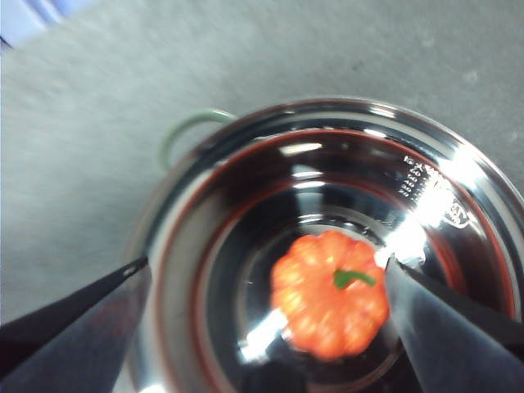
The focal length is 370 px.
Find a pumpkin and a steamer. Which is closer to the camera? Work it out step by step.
Pumpkin: pixel (329, 293), depth ≈ 22.7 cm
Steamer: pixel (205, 205), depth ≈ 25.5 cm
Comparison: 22.7 < 25.5
Closer to the camera: pumpkin
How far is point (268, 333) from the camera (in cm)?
29.2
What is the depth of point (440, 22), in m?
0.426
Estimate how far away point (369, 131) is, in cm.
23.0
